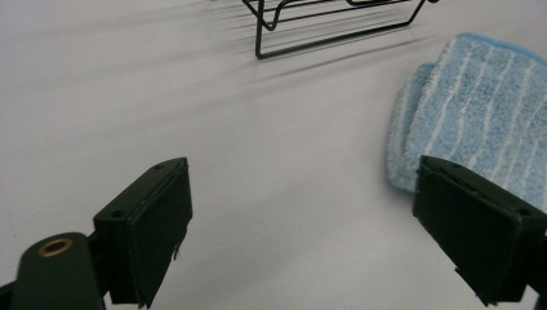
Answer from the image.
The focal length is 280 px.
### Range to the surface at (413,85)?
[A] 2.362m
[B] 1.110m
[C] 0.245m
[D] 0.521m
C

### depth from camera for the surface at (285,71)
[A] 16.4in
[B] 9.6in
B

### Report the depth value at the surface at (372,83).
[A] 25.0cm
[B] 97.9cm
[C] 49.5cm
A

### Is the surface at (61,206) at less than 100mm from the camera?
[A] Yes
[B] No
B

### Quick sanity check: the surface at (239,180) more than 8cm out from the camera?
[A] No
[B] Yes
B

